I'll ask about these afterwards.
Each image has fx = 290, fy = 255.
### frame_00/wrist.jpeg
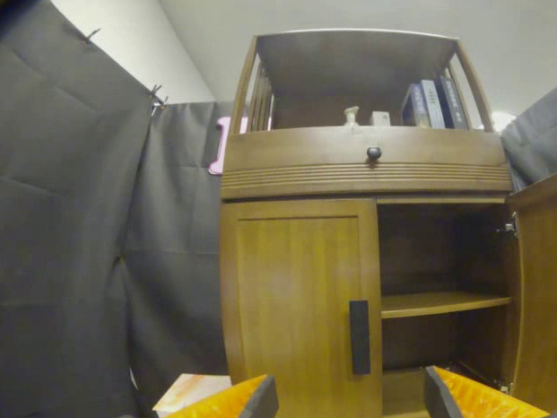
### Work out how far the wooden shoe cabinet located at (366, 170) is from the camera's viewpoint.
roughly 477 millimeters

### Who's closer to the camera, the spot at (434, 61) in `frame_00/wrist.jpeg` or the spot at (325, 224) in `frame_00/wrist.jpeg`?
the spot at (325, 224) in `frame_00/wrist.jpeg`

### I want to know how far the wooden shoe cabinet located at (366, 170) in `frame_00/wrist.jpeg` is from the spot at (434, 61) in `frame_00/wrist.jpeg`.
roughly 587 millimeters

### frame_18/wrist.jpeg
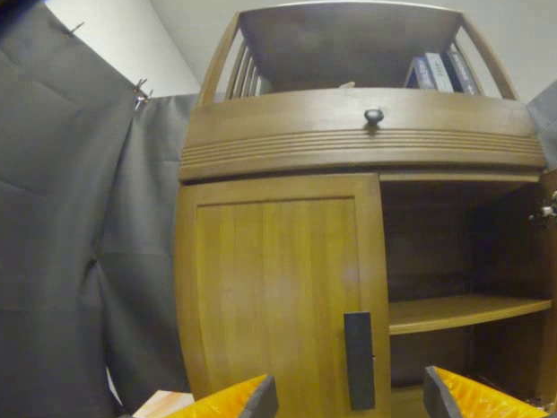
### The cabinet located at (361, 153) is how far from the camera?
roughly 358 millimeters

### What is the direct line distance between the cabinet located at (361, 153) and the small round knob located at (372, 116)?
roughly 63 millimeters

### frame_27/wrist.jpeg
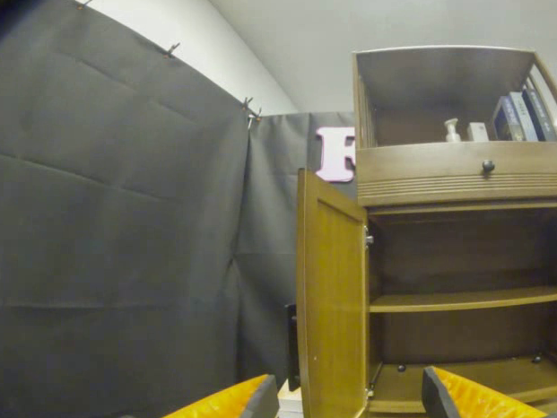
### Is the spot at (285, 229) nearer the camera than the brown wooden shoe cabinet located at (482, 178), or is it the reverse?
the brown wooden shoe cabinet located at (482, 178)

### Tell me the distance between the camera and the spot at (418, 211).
roughly 338 millimeters

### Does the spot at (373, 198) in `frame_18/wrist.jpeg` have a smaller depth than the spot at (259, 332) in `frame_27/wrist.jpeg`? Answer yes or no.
yes

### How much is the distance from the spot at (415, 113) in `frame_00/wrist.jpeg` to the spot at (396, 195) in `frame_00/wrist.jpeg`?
roughly 350 millimeters

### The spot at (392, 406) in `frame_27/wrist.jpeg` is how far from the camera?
roughly 304 millimeters

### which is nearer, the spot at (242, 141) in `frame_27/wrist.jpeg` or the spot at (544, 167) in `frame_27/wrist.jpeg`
the spot at (544, 167) in `frame_27/wrist.jpeg`

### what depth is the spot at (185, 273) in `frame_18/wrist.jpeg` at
roughly 359 millimeters

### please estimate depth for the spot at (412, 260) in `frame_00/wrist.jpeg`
roughly 714 millimeters

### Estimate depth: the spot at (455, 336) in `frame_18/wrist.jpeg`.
roughly 555 millimeters

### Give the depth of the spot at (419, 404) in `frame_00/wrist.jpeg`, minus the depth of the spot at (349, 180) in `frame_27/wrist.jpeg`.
-357 millimeters

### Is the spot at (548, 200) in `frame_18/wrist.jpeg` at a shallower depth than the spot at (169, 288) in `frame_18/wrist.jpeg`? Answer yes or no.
yes

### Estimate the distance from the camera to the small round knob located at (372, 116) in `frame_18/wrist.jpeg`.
roughly 359 millimeters

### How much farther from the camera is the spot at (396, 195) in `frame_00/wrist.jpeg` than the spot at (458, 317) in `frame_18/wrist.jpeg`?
163 millimeters

